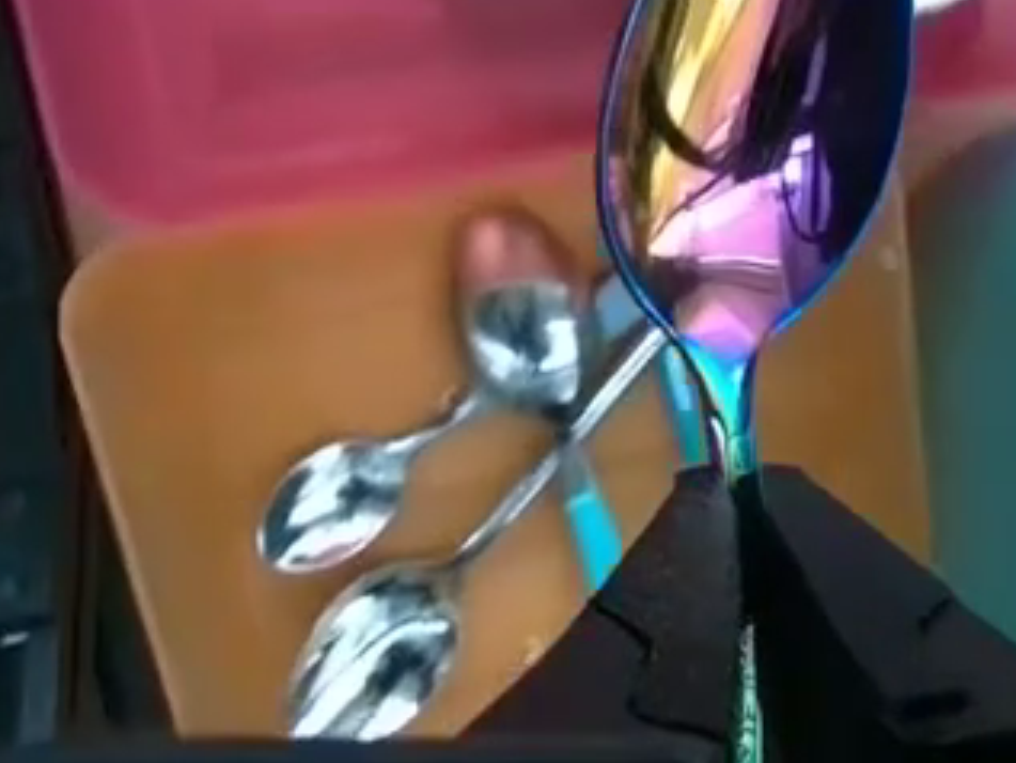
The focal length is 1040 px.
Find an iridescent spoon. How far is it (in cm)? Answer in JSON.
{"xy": [754, 107], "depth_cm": 10.4}
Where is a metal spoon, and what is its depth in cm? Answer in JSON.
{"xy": [376, 662], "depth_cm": 28.2}
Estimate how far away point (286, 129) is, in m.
0.278
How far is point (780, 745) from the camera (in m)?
0.083
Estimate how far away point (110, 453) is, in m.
0.253
